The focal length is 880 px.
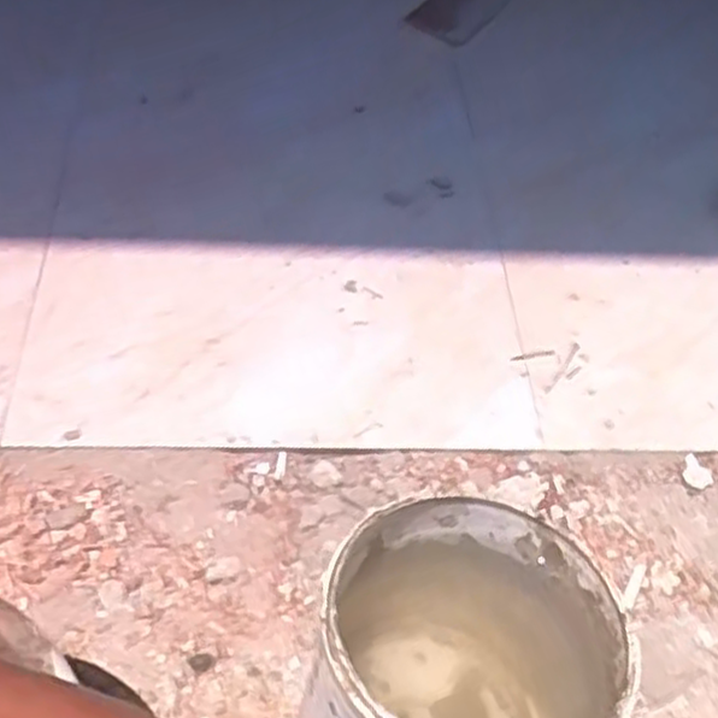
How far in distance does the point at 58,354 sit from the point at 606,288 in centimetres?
56.3

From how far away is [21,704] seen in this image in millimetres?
264

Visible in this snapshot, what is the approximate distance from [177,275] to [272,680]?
425mm

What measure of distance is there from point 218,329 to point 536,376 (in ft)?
1.03

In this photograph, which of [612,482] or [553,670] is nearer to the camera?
[553,670]

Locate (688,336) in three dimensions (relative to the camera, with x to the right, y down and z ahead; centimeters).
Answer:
(34.7, -2.3, 92.4)

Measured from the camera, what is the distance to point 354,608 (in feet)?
2.00

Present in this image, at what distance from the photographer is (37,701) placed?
0.875 feet

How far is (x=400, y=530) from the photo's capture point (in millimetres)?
562

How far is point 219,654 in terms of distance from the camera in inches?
25.67

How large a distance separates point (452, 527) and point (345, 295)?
0.40m

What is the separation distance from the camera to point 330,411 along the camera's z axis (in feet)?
2.69

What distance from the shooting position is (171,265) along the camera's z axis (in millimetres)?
905

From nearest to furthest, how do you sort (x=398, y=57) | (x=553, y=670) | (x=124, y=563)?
(x=553, y=670) < (x=124, y=563) < (x=398, y=57)

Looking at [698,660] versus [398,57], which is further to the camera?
[398,57]

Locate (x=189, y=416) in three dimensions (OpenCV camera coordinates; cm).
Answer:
(-15.5, 5.3, 80.7)

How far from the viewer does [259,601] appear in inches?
27.67

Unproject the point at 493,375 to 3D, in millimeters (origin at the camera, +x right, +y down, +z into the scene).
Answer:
(131, 16, 854)

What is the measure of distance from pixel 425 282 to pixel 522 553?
0.42m

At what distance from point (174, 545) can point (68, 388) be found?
0.18m

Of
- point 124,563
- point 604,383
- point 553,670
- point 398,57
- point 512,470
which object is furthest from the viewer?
point 398,57

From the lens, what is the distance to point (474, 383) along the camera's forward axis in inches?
33.37

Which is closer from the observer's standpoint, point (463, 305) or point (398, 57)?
point (463, 305)
